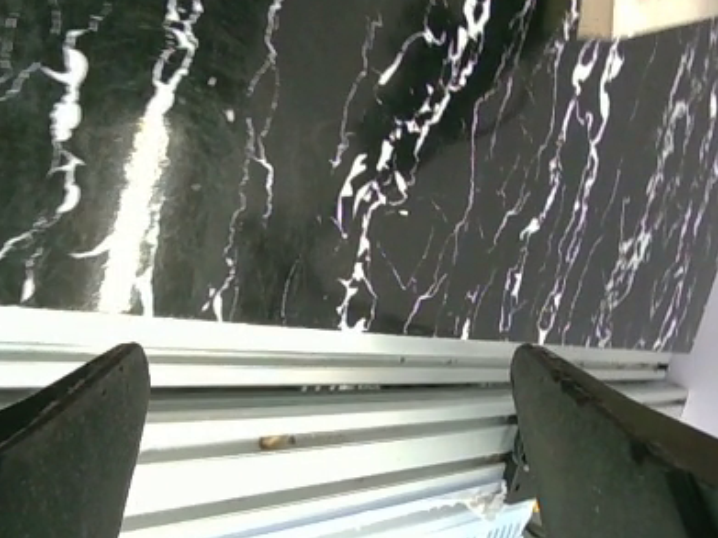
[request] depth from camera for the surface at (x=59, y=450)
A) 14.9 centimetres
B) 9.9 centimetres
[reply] B
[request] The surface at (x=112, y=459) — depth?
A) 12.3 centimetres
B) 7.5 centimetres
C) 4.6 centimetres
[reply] A
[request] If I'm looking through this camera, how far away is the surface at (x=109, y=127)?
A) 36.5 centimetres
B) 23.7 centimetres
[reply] B
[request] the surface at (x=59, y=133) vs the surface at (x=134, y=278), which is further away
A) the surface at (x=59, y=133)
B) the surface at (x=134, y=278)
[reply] B
